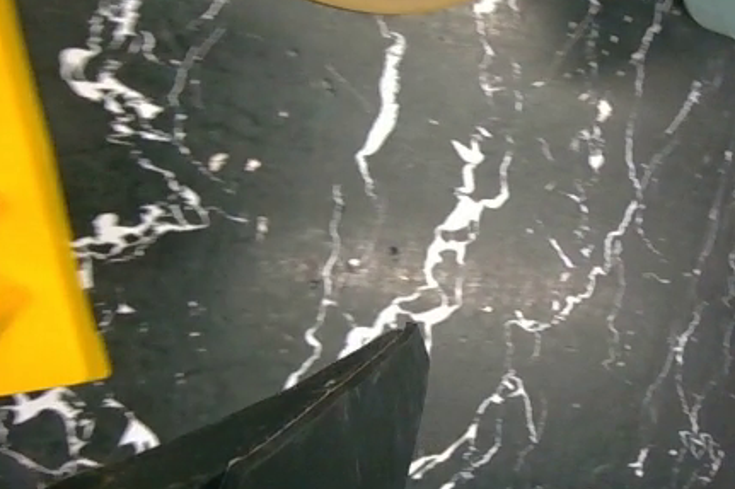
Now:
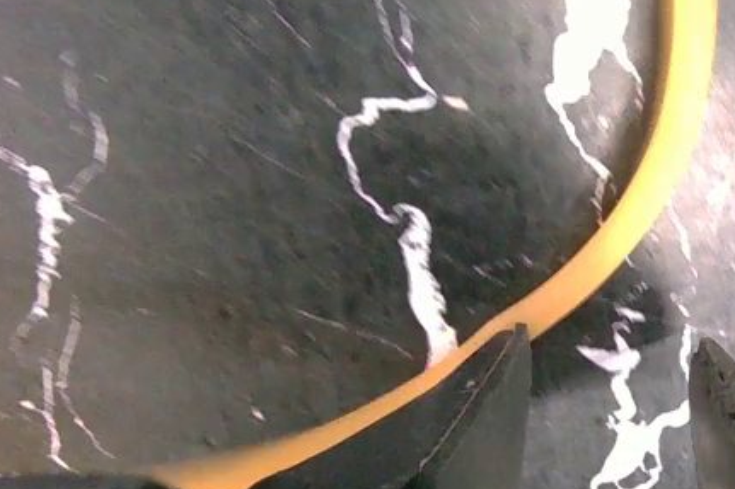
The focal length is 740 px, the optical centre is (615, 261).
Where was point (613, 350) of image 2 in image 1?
[469, 148]
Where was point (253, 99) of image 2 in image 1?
out of view
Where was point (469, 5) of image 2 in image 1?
out of view
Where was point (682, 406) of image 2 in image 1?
[496, 197]
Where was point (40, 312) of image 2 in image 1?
[207, 15]
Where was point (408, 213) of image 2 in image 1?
[396, 36]
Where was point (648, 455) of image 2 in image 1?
[471, 222]
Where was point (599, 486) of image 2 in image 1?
[440, 231]
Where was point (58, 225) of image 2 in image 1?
out of view
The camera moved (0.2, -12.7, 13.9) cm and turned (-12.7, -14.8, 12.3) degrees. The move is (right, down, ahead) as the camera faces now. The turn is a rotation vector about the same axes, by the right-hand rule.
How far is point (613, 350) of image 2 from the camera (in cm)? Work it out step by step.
Match in image 1: (469, 148)
Lens distortion: small
Corrected for the turn = (469, 148) rotated by (12.7, 14.8, -12.3) degrees = (619, -9)
Shift in y = -9 − 350 = -359 px
Pixels from centre = -9 − 261 = -270 px
Depth = (focal length × move down − pixels from centre × move ahead) ÷ shift = (740 × (-12.7) − (-270) × 13.9) ÷ (-359) = (-9398 − (-3753)) ÷ (-359) = -5645 ÷ (-359) = 15.7 cm
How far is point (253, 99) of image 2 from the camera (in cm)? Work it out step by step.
Match in image 1: out of view, so can't triangulate
Depth by eye ≈ 12.0 cm
